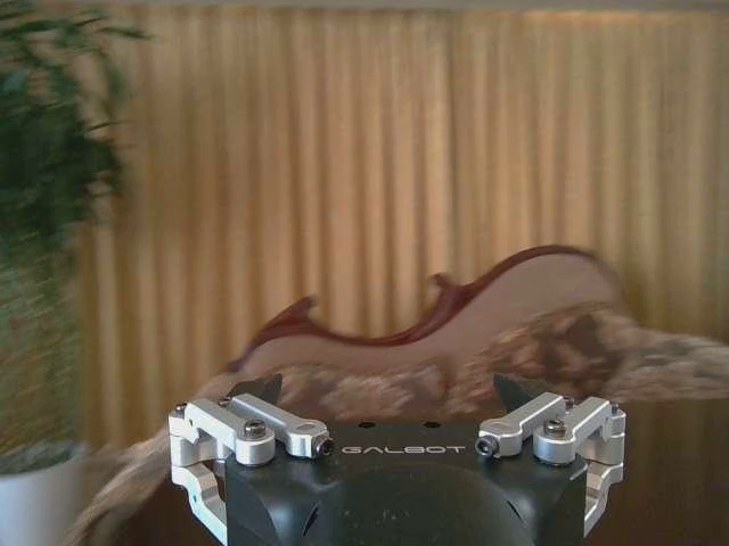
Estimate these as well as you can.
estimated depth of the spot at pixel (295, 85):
7.7 feet
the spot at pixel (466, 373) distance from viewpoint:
5.5 feet
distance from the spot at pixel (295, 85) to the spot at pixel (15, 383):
6.0 feet
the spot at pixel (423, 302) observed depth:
8.0 feet
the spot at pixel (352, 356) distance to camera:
6.0 feet
